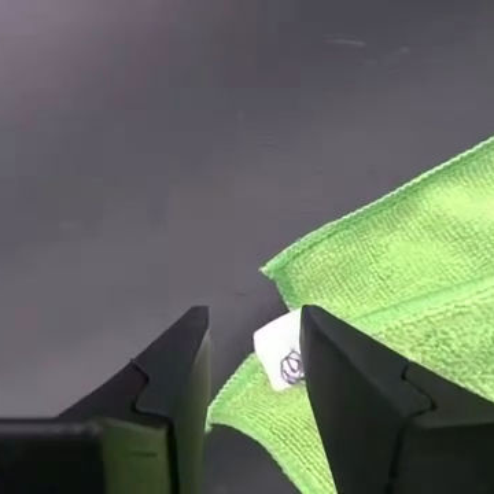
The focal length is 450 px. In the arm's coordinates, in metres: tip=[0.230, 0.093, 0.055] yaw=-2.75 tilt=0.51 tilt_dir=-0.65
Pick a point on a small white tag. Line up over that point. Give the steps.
Small white tag: pixel (290, 375)
Spot straight below the gripper: (288, 315)
Offset right in the picture: about 0.004 m
Offset up in the picture: about -0.016 m
Picture right, in the arm's axes = (cos(yaw), sin(yaw)) = (cos(-2.75), sin(-2.75)) = (-0.924, -0.382)
Picture up, in the arm's axes = (-sin(yaw), cos(yaw)) = (0.382, -0.924)
Move = offset right * picture right + offset up * picture up = 0.004 * (-0.924, -0.382) + (-0.016) * (0.382, -0.924) = (-0.010, 0.013) m
Goal = tip + move = (0.230, 0.093) + (-0.010, 0.013) = (0.220, 0.106) m
Distance to move = sqrt((-0.010)^2 + 0.013^2) = 0.016 m
Lined up to begin with (within 0.02 m)? 0.016 < 0.02, so yes
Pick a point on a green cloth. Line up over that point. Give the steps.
Green cloth: pixel (485, 269)
Spot straight below the gripper: (288, 315)
Offset right in the picture: about 0.066 m
Offset up in the picture: about 0.016 m
Picture right, in the arm's axes = (cos(yaw), sin(yaw)) = (cos(-2.75), sin(-2.75)) = (-0.924, -0.382)
Picture up, in the arm's axes = (-sin(yaw), cos(yaw)) = (0.382, -0.924)
Move = offset right * picture right + offset up * picture up = 0.066 * (-0.924, -0.382) + 0.016 * (0.382, -0.924) = (-0.055, -0.040) m
Goal = tip + move = (0.230, 0.093) + (-0.055, -0.040) = (0.175, 0.053) m
Distance to move = sqrt((-0.055)^2 + (-0.040)^2) = 0.068 m
Lined up to begin with (within 0.02 m)? 0.068 >= 0.02, so no
